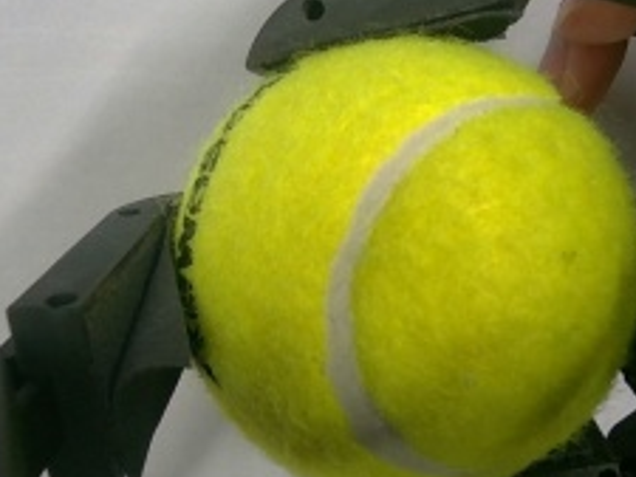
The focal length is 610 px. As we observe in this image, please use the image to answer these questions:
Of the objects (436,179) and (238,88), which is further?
(238,88)

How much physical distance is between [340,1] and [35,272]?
0.10m

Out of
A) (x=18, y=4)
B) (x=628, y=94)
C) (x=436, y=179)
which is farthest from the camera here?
(x=628, y=94)

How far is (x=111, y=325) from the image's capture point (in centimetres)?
8.2

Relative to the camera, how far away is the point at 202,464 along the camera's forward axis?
16.0cm

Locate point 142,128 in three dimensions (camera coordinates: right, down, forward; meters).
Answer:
(-0.041, -0.026, 0.150)

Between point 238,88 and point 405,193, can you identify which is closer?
point 405,193

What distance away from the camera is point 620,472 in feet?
0.32

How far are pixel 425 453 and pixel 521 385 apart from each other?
1.4 centimetres

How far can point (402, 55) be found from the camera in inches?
2.88

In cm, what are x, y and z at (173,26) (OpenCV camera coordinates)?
(-3.3, -5.0, 14.9)

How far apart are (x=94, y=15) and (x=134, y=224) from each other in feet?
0.23

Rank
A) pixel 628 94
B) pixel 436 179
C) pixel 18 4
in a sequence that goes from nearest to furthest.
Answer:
1. pixel 436 179
2. pixel 18 4
3. pixel 628 94

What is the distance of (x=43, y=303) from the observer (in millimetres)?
75

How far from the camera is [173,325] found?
0.09m

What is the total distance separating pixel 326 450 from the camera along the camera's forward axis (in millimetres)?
73

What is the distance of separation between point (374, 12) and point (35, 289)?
0.06m

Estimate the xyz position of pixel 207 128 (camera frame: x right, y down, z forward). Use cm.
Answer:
(-2.6, -2.7, 15.3)

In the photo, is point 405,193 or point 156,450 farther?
point 156,450

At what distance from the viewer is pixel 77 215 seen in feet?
0.49

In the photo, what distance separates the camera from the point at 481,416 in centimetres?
6.7

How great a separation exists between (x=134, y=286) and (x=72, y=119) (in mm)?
74
